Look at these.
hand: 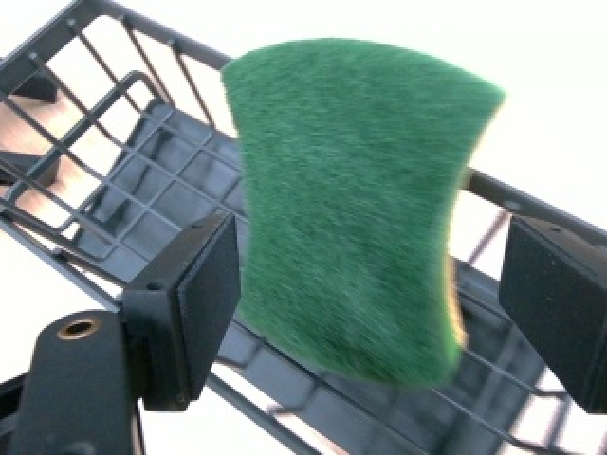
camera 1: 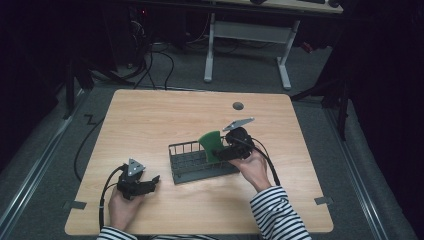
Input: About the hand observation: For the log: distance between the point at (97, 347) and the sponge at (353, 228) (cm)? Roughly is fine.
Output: 7 cm
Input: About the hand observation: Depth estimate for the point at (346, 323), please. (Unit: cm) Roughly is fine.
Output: 12 cm
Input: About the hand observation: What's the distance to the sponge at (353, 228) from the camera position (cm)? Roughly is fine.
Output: 11 cm
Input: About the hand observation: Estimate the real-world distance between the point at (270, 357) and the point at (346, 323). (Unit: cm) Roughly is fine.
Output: 8 cm
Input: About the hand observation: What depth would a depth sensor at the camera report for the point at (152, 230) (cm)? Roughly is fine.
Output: 21 cm
